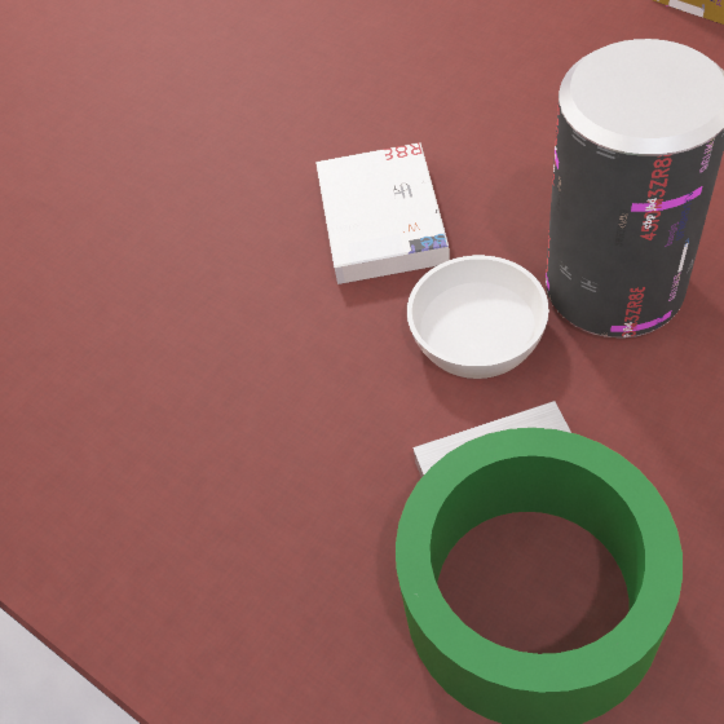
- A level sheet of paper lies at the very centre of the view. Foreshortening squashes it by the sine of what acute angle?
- 54°.
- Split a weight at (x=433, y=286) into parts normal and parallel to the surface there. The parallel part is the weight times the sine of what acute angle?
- 75°.
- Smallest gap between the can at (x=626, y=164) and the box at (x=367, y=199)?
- 4.9 cm.
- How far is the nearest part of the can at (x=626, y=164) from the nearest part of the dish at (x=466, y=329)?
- 0.5 cm.
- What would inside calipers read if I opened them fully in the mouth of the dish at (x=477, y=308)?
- 6.1 cm.
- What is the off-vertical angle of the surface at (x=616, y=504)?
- 0°.
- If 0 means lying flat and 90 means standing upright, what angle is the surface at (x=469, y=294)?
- 0°.
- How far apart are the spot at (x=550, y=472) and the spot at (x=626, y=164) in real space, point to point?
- 12.1 cm.
